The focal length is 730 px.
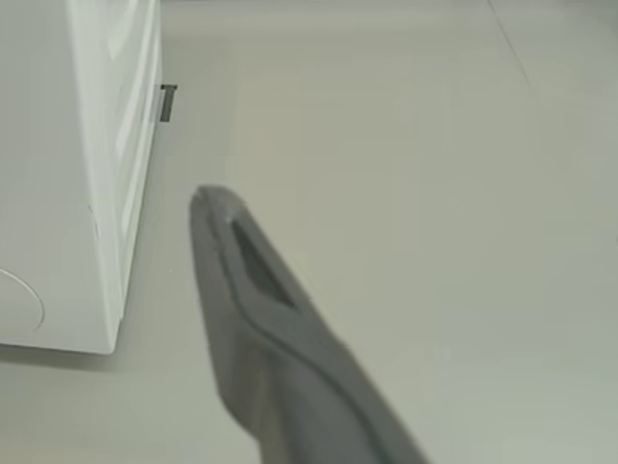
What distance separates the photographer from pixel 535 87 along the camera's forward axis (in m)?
0.996

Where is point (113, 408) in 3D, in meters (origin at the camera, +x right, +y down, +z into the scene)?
(-0.157, 0.147, 0.612)

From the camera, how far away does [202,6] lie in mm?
1076

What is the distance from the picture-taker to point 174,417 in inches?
24.25

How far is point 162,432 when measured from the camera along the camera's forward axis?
1.985 feet

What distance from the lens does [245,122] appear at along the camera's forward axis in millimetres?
893

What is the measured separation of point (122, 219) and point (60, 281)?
80 millimetres

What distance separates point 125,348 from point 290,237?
207 mm

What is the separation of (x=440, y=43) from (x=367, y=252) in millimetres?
399

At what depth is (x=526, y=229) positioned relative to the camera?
81.9 centimetres

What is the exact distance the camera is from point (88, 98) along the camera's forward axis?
16.92 inches

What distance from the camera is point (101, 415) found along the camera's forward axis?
1.990 ft

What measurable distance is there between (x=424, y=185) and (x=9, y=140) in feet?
1.656

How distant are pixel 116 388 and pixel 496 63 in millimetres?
655

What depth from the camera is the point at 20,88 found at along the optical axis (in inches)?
16.17

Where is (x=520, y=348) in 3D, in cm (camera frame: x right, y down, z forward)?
(16.5, 9.3, 71.4)

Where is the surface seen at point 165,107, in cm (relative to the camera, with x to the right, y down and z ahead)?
(-16.8, -14.7, 89.4)

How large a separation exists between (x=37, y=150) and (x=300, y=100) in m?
0.522
